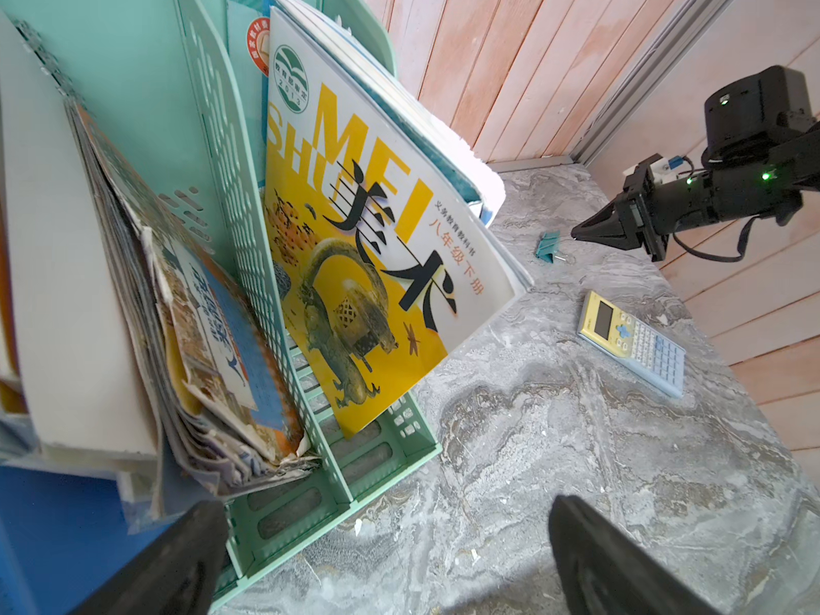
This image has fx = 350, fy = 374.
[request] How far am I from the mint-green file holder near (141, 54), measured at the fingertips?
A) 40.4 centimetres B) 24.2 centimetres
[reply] B
